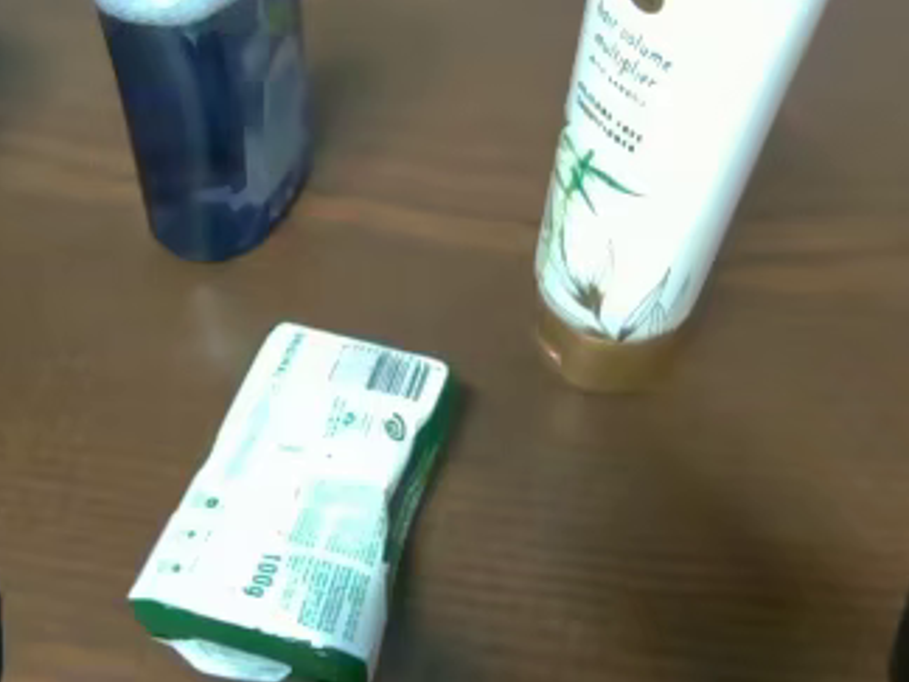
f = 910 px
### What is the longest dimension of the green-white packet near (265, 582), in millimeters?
88 mm

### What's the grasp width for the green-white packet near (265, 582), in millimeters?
51 mm

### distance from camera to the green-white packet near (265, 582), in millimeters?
197 mm

